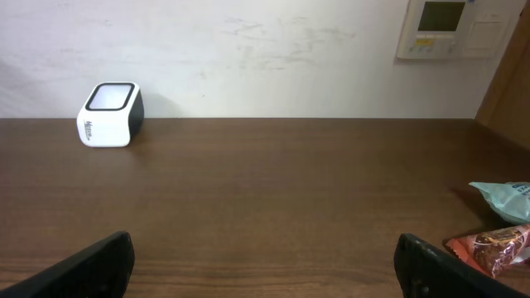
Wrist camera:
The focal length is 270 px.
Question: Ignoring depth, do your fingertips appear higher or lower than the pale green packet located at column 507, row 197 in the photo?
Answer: lower

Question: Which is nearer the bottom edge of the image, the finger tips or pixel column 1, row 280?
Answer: pixel column 1, row 280

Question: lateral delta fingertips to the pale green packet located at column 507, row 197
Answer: 29.9 centimetres right

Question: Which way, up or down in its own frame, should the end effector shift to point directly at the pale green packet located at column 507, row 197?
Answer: down

